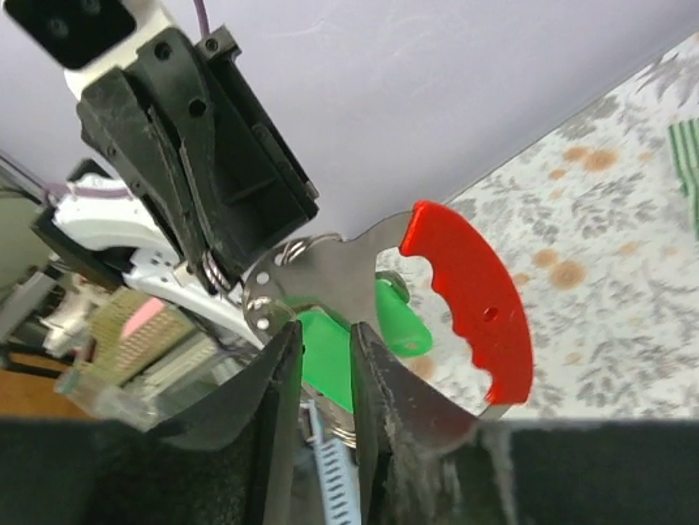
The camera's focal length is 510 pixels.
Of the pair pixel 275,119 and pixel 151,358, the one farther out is pixel 151,358.
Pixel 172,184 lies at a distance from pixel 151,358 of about 0.95 m.
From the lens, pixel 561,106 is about 0.81 m away.
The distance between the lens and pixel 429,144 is 0.81 m.
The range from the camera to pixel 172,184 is 0.18 m.
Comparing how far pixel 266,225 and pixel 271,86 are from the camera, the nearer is pixel 266,225.
